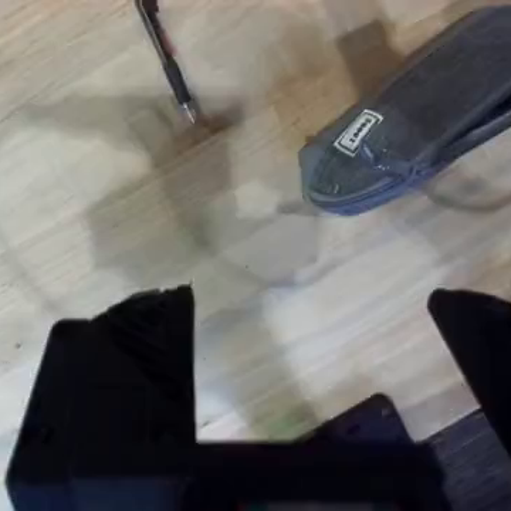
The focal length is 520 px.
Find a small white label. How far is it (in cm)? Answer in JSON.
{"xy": [352, 136], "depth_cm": 40.2}
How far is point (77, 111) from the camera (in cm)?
41.8
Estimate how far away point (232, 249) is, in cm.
45.4
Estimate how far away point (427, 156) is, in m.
0.360
